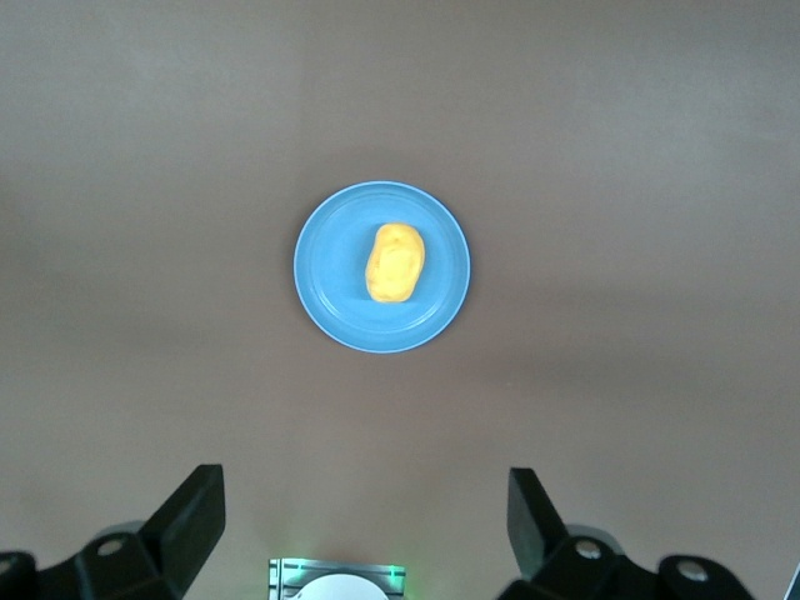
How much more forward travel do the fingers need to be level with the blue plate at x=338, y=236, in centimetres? ~39.8 centimetres
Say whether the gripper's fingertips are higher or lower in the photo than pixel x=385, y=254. lower
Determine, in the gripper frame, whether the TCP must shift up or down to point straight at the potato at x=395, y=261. up
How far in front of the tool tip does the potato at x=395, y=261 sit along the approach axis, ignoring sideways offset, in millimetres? ~353 millimetres
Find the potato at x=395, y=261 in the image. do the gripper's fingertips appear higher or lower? lower
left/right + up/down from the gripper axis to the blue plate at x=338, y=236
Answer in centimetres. left by 5.9 centimetres / up by 8.8 centimetres
